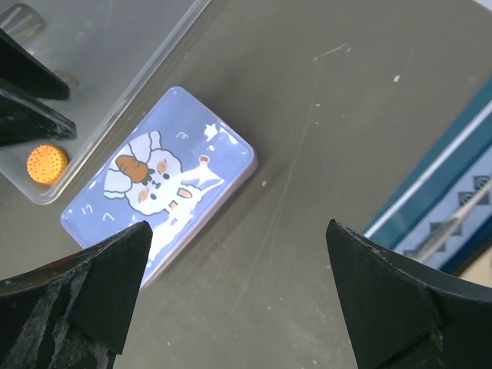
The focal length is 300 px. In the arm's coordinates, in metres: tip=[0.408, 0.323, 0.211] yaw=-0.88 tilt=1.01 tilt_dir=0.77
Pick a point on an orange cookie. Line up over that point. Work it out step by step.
Orange cookie: at (47, 161)
Spot straight below the gripper: (259, 227)
Error right in the picture ≈ -0.256 m
Error up in the picture ≈ 0.075 m
Picture right, in the arm's axes = (cos(yaw), sin(yaw)) = (cos(-0.88), sin(-0.88)) = (0.637, -0.771)
Picture up, in the arm's axes = (-sin(yaw), cos(yaw)) = (0.771, 0.637)
Move = error right × picture right + error up × picture up = -0.256 × (0.637, -0.771) + 0.075 × (0.771, 0.637) = (-0.105, 0.245) m
Target = tip + move = (0.408, 0.323) + (-0.105, 0.245) = (0.303, 0.568) m
Length of the move = √((-0.105)² + 0.245²) = 0.267 m
Lined up before moving (within 0.02 m)? 0.267 ≥ 0.02, so no
